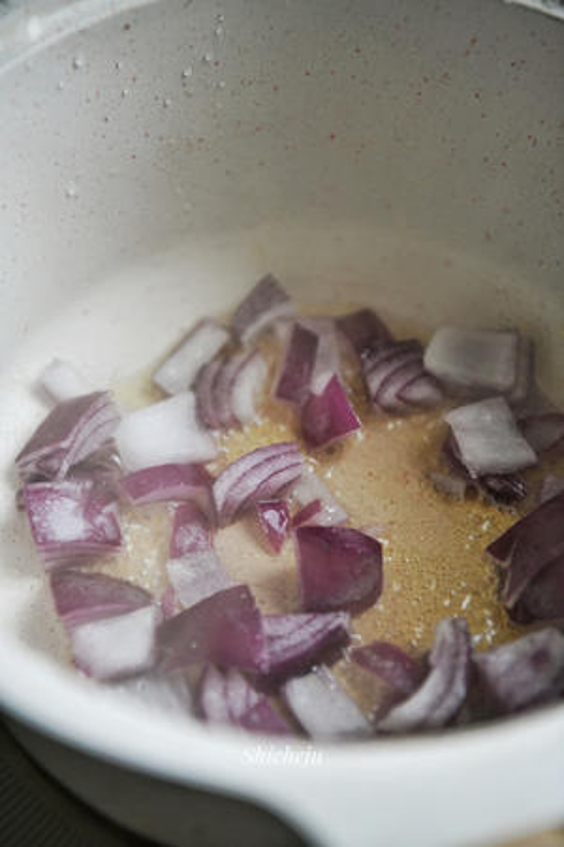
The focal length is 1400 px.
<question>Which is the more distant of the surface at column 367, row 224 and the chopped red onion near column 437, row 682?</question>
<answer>surface at column 367, row 224</answer>
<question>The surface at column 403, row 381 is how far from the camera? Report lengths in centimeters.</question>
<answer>39</answer>
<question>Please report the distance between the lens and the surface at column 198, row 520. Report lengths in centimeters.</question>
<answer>36</answer>
